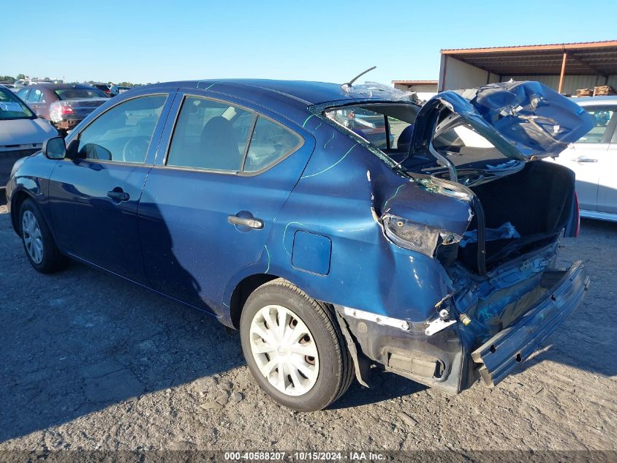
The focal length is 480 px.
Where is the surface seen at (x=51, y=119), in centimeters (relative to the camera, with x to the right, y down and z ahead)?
(-712, -310, 1331)

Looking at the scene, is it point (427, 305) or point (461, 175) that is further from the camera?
point (461, 175)

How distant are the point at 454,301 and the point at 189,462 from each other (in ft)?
4.91

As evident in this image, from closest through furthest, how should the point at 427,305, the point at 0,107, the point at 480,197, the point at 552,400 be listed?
1. the point at 427,305
2. the point at 552,400
3. the point at 480,197
4. the point at 0,107

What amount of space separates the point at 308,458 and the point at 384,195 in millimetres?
1350

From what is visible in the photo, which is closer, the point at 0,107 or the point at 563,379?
the point at 563,379

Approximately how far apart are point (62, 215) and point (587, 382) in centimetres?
406

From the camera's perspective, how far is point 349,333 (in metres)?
2.39

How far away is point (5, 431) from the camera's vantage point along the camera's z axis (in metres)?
2.53

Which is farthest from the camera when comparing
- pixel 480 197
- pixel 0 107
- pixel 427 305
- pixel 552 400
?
pixel 0 107

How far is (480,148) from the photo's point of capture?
390 centimetres

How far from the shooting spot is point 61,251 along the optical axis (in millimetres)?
4225

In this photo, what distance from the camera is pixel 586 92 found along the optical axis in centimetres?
2045

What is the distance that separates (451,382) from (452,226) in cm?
73

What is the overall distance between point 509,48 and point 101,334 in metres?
20.1

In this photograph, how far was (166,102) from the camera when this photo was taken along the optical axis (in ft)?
10.9

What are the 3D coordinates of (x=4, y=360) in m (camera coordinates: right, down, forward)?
(-2.01, 0.85, 3.17)

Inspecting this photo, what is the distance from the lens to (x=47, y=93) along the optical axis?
13682 mm

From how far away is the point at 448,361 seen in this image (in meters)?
2.20

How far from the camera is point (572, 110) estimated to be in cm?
281

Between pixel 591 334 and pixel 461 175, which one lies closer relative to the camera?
pixel 461 175

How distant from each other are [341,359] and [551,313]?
1227mm

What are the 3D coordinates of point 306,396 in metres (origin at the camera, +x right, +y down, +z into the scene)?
(-0.01, 0.89, 2.60)
